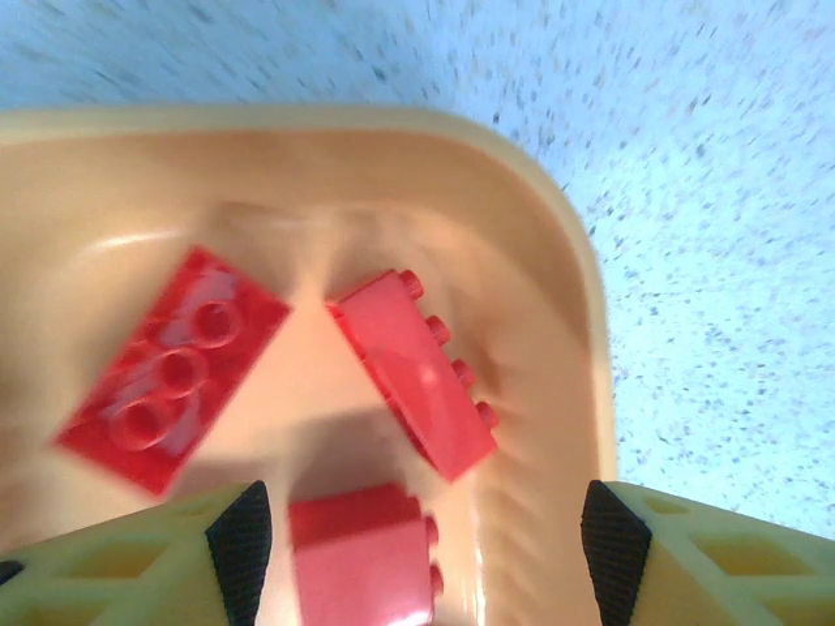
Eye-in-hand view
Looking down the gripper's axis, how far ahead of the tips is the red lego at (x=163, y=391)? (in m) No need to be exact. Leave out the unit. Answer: 0.05
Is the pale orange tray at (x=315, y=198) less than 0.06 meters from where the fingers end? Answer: No
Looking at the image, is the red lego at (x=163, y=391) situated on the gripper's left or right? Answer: left
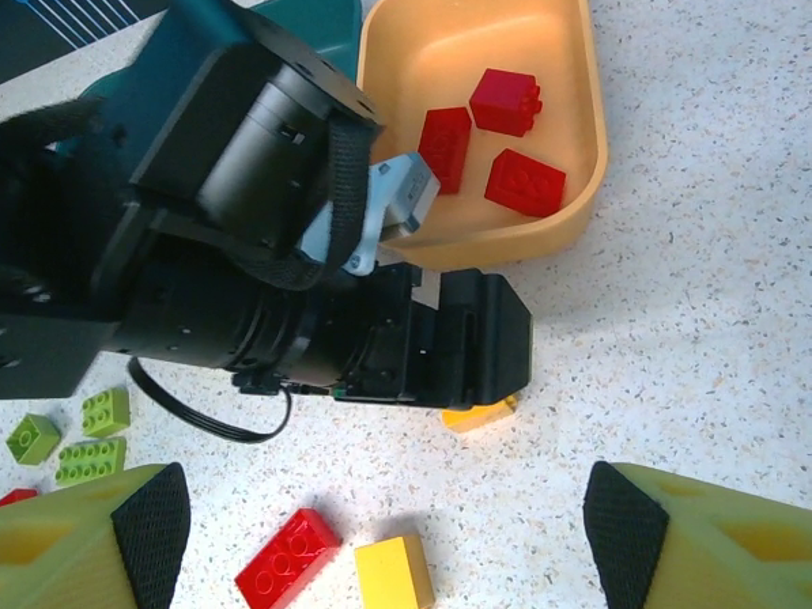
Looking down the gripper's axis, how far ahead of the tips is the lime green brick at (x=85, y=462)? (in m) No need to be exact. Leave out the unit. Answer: 0.26
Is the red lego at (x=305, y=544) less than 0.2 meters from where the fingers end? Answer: No
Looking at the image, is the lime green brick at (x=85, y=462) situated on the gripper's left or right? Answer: left
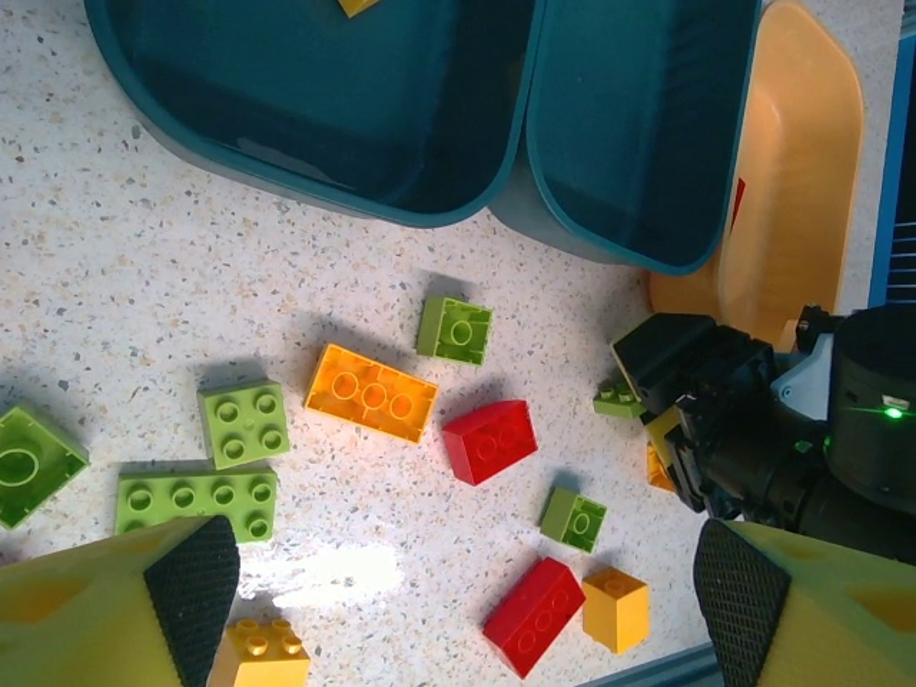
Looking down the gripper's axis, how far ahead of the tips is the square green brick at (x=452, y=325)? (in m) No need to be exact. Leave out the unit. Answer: 0.19
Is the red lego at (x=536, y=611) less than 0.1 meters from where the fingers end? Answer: No
